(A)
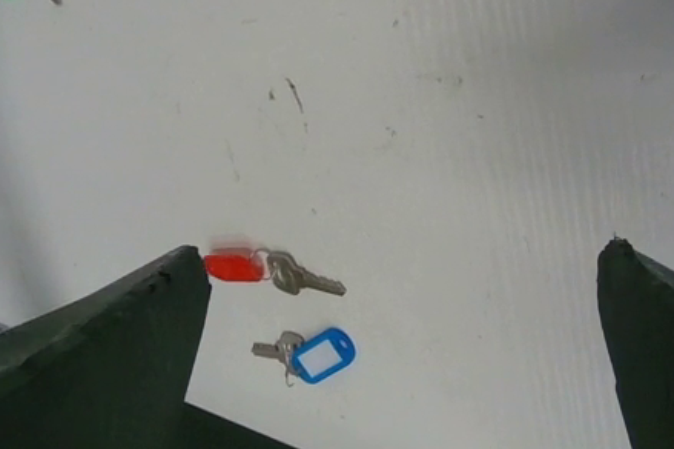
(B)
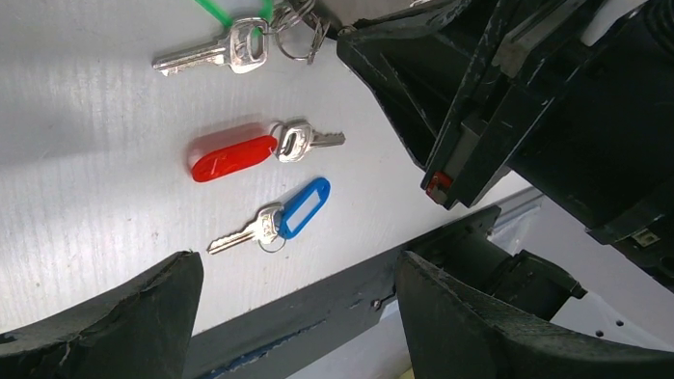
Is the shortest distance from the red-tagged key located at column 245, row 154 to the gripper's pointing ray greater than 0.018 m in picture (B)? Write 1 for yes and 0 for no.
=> 1
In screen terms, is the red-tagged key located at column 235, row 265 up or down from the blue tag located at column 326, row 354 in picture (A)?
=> Up
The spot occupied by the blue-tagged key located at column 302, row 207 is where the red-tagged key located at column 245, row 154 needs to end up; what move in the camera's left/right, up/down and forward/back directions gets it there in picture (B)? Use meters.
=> Right by 0.028 m; down by 0.026 m; forward by 0.056 m
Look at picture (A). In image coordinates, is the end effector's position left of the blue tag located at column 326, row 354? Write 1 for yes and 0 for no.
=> 0
